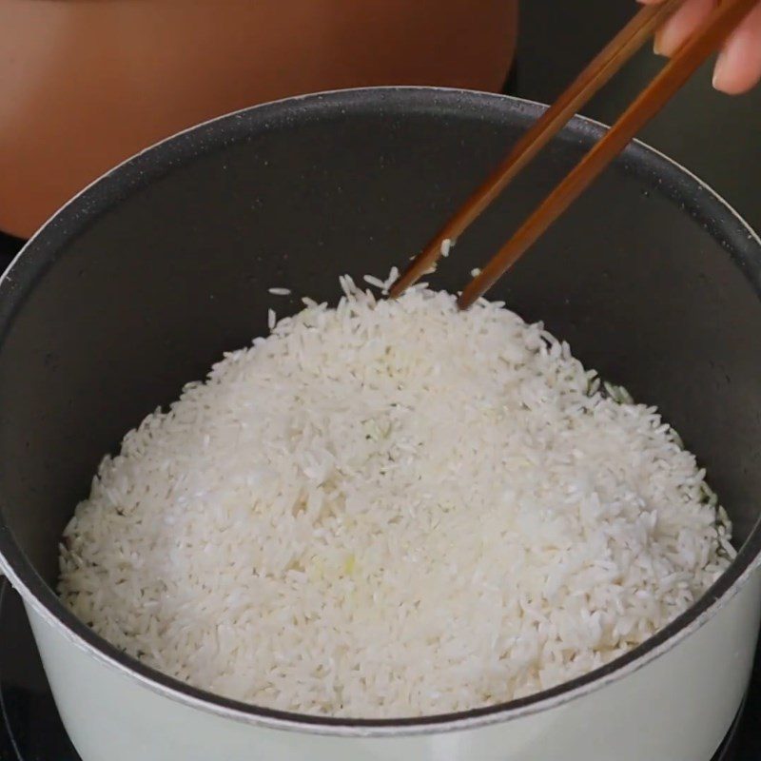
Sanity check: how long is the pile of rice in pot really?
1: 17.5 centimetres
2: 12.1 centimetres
1

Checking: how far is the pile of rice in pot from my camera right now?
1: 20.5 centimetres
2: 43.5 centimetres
2

